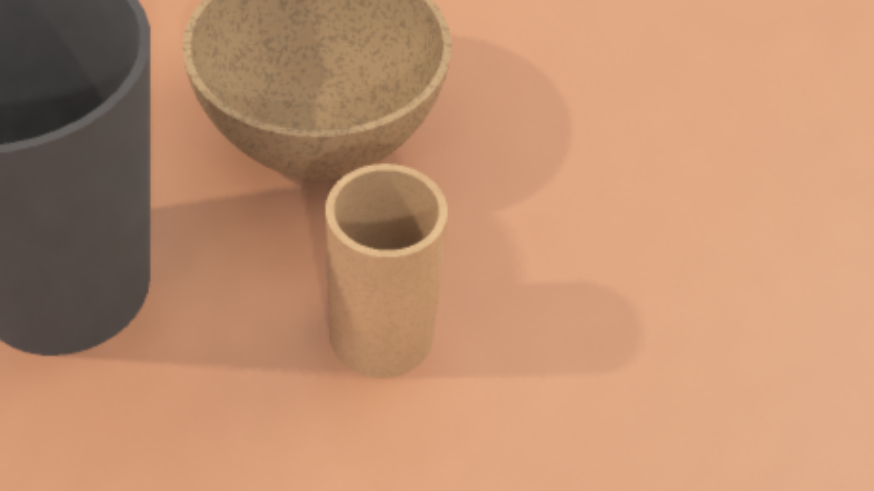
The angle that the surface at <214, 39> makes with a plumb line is 17 deg.
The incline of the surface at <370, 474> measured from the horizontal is 0 deg.
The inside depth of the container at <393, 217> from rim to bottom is 5.9 cm.
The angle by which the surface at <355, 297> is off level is 89 deg.
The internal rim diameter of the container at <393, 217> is 3.2 cm.
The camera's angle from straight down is 39 deg.
